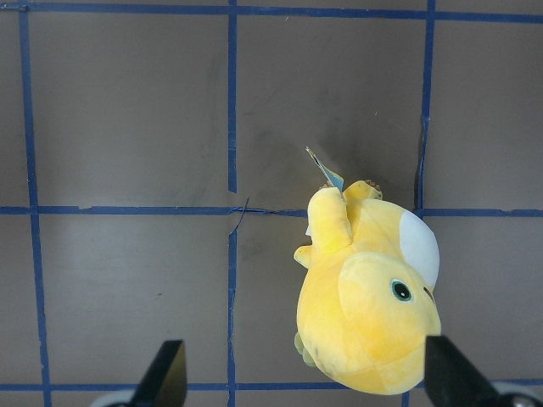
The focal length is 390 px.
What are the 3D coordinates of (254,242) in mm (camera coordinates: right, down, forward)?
(-22, 47, 499)

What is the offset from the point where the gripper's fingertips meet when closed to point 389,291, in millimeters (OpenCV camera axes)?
(78, 9, 145)

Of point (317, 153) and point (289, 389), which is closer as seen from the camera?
point (317, 153)

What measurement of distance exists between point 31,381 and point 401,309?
491 millimetres

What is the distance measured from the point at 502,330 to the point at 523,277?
0.076 meters

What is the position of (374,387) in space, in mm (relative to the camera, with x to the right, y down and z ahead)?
(79, 142, 307)

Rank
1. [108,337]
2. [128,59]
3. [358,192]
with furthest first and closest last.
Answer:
1. [108,337]
2. [128,59]
3. [358,192]

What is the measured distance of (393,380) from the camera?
0.300 metres

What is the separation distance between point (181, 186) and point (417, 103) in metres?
0.307

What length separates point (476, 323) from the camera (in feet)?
1.709

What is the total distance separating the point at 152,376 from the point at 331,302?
8.36 inches

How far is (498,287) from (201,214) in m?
0.398

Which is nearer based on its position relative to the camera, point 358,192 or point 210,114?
point 358,192

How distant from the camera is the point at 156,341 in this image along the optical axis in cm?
51.2

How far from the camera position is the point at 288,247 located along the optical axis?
1.644ft

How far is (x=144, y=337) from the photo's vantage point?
1.676 feet

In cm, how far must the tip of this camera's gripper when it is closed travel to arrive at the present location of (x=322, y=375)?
40.5

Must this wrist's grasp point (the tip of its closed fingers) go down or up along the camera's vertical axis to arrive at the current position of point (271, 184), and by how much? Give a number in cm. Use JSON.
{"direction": "up", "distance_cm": 8.3}

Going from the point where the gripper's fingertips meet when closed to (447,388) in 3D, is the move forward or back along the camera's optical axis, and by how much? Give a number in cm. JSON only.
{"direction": "back", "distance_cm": 3.4}

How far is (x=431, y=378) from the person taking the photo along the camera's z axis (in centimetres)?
13.9

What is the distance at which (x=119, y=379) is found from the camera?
1.697 feet

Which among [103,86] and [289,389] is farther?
[289,389]

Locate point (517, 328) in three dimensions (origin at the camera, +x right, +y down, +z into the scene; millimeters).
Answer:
(328, 165, 524)

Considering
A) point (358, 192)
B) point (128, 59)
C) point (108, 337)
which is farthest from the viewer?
point (108, 337)

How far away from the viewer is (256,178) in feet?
1.603

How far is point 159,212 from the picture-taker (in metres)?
0.491

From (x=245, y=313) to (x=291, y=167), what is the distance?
19.7 cm
